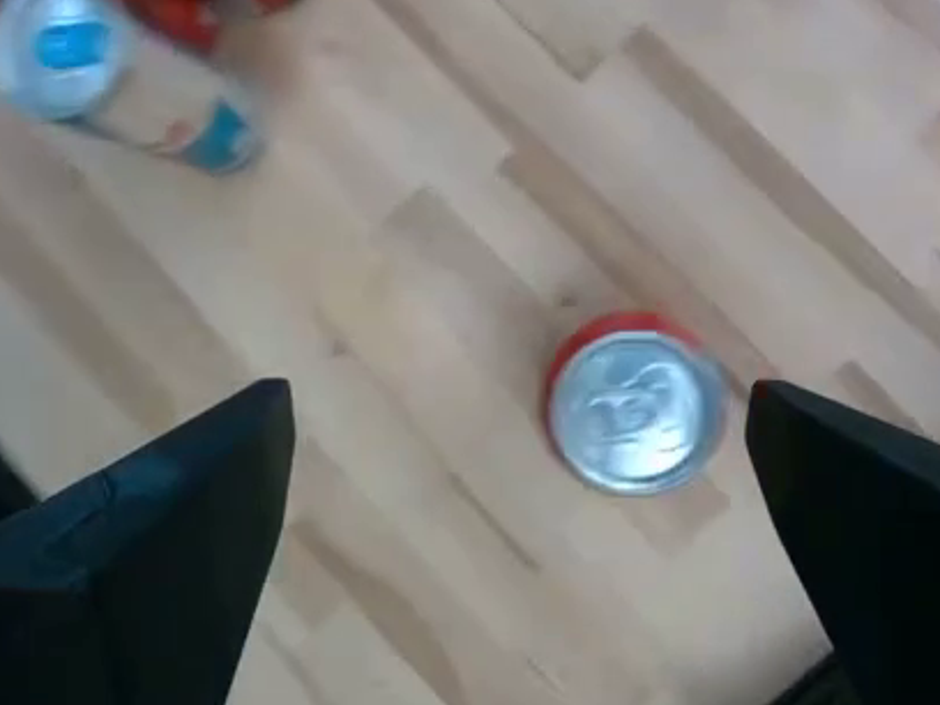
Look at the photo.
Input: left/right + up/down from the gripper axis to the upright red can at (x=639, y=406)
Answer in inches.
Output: 1.8 inches right, then 2.6 inches down
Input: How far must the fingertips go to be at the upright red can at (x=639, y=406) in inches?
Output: 5.7 inches
